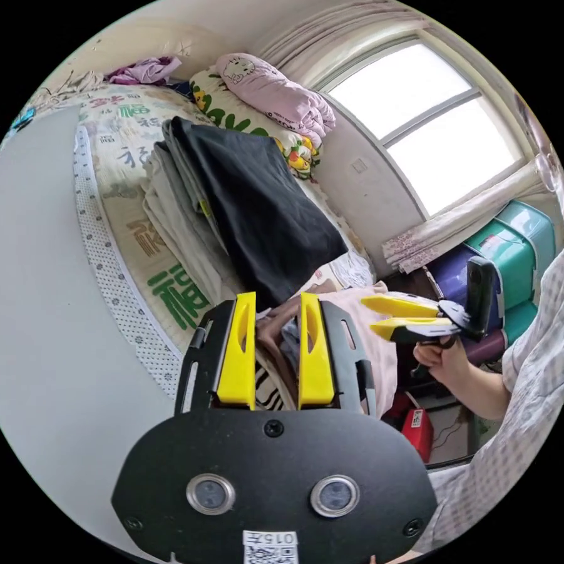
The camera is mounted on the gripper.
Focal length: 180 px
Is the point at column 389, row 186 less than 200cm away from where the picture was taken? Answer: Yes
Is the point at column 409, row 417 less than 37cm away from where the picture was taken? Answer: No
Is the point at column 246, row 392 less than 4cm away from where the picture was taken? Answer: No
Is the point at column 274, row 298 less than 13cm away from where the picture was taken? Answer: No
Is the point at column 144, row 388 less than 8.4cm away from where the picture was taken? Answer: No
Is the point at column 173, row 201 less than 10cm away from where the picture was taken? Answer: No
